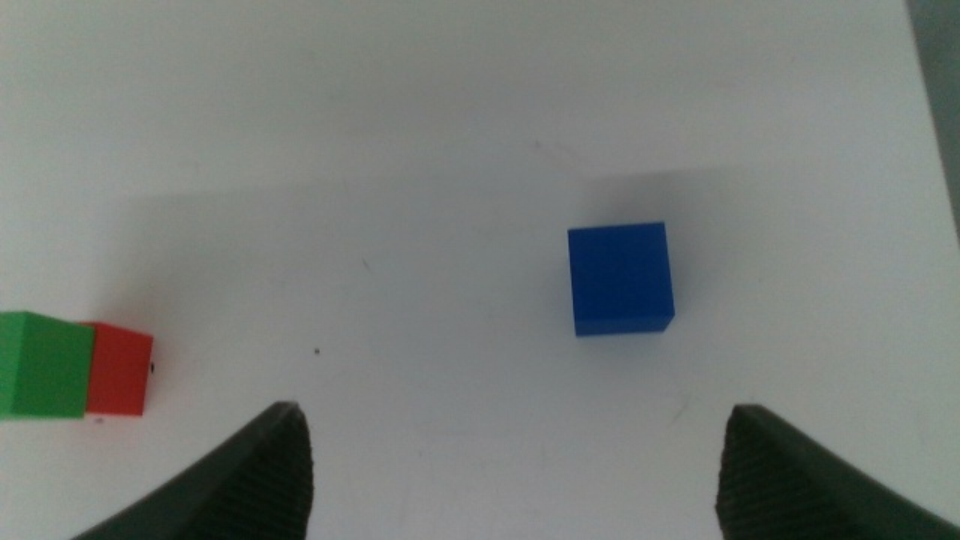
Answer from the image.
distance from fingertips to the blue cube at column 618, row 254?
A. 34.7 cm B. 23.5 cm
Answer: B
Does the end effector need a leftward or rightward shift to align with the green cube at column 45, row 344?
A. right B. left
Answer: B
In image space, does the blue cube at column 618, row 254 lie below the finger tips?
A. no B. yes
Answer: A
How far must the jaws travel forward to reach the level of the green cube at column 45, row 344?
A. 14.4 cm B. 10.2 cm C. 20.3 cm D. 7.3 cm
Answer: C
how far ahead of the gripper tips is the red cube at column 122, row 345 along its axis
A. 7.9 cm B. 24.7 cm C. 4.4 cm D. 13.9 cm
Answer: B
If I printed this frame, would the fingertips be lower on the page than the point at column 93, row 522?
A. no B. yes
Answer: A
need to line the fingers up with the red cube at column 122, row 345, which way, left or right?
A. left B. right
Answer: A
